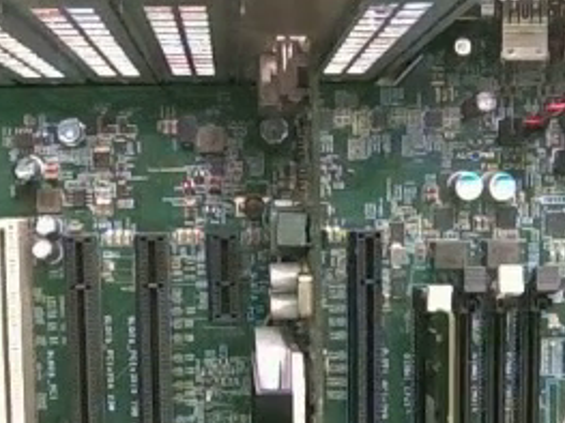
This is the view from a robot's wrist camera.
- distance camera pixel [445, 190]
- 25.0 centimeters
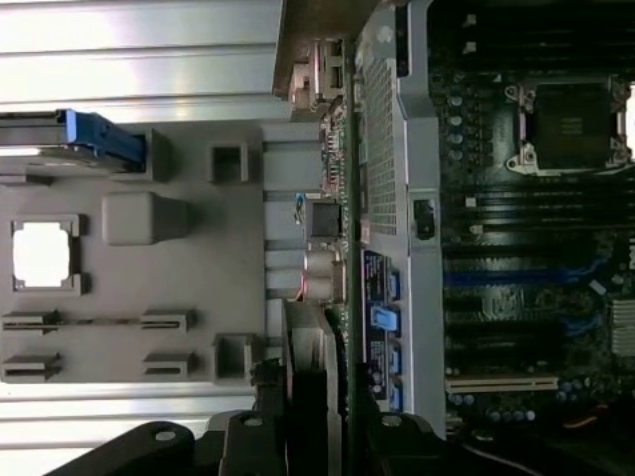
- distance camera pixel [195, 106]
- 41.7 centimeters
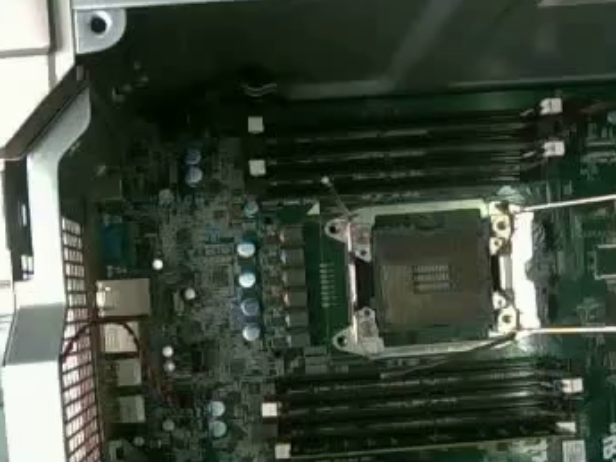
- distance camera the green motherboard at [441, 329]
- 35.3 centimeters
